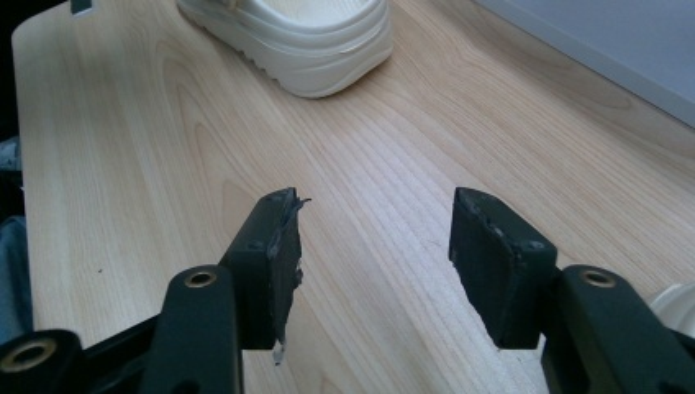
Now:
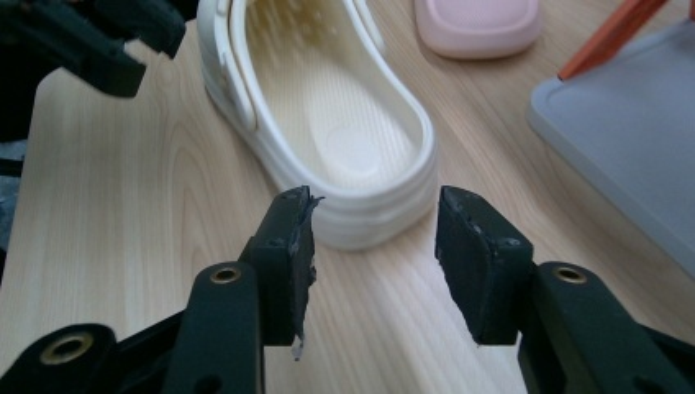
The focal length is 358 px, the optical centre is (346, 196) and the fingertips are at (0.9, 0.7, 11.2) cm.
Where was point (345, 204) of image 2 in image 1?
[311, 33]
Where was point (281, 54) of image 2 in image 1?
out of view
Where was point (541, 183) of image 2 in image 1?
[476, 30]
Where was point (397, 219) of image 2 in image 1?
[364, 51]
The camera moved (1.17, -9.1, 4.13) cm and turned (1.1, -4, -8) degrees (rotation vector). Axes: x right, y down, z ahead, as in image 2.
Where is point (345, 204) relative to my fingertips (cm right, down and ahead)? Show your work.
Same point in image 1: (311, 33)
Lens distortion: small
Without the rotation = (311, 33) rotated by (-1.1, 4, 8) degrees = (358, 40)
Shift in y = 40 - 204 = -164 px
Pixels from centre = 40 - 196 = -156 px
Depth = (focal length · move down - pixels from centre · move ahead) / shift = (358 · (-9.1) - (-156) · 4.13) / (-164) = (-3257.8 - (-644.28)) / (-164) = -2613.52 / (-164) = 15.9 cm
Right of the camera = (x - centre x) · depth / focal length = (345 - 346) · 15.9 / 358 = 0.0 cm
Down from the camera = (y - centre y) · depth / focal length = (204 - 196) · 15.9 / 358 = 0.4 cm
From the fingertips = (right, down, depth) - fingertips = (0.0, 0.4, 15.9) - (0.9, 0.7, 11.2) = (-0.9, -0.3, 4.7) cm
Is that point where the fingertips would close? no
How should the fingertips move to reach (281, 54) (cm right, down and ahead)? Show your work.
Same point in image 1: out of view, so can't triangulate
Depth ≈ 23.1 cm
Right of the camera = (x - centre x) · depth / focal length = (281 - 346) · 23.1 / 358 = -4.2 cm
Down from the camera = (y - centre y) · depth / focal length = (54 - 196) · 23.1 / 358 = -9.2 cm
From the fingertips = (right, down, depth) - fingertips = (-4.2, -9.2, 23.1) - (0.9, 0.7, 11.2) = (-5.1, -9.9, 11.9) cm
Is that point where the fingertips would close? no
